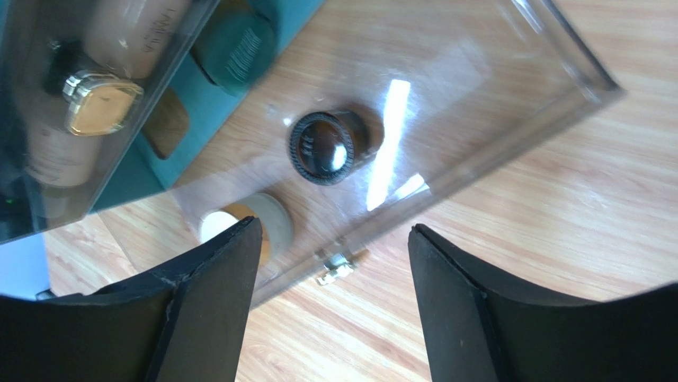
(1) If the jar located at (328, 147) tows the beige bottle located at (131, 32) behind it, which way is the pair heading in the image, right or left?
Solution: right
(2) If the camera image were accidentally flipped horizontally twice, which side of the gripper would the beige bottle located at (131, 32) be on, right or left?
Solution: left
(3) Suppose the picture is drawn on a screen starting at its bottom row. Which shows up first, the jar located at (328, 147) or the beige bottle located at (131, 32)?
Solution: the jar
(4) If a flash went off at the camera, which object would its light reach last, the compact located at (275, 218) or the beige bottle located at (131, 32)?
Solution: the compact
